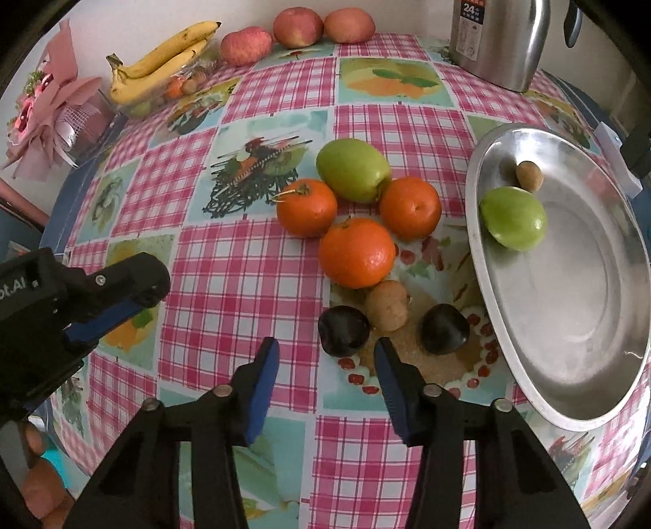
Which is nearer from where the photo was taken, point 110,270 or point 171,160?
point 110,270

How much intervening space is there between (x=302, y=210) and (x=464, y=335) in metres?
0.112

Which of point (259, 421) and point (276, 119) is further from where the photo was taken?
point (276, 119)

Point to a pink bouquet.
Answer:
(53, 109)

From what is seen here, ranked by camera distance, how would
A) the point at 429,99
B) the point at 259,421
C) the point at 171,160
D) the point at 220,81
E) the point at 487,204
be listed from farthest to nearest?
1. the point at 220,81
2. the point at 171,160
3. the point at 429,99
4. the point at 487,204
5. the point at 259,421

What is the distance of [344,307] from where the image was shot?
12.9cm

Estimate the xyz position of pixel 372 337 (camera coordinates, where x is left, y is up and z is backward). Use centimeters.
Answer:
(-2.7, -3.3, -13.7)

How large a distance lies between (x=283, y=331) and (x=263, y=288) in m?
0.031

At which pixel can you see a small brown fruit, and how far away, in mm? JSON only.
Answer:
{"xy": [386, 304], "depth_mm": 120}

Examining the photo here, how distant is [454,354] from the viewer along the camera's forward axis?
126 millimetres

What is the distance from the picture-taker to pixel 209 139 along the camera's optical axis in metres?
0.212

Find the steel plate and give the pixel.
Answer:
[568,325]

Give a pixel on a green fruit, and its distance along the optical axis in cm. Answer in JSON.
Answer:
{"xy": [352, 169], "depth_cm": 13.3}

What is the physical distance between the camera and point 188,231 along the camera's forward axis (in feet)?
0.594

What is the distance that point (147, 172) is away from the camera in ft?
0.724

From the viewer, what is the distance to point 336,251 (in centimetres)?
12.2

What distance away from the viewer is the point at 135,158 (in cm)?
23.9

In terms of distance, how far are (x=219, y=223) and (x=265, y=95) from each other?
169mm

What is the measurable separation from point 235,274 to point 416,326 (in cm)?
12.1

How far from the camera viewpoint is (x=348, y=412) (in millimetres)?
128

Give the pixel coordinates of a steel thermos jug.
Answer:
(501,41)

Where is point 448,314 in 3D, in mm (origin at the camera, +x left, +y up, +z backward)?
(-65, -18, -119)
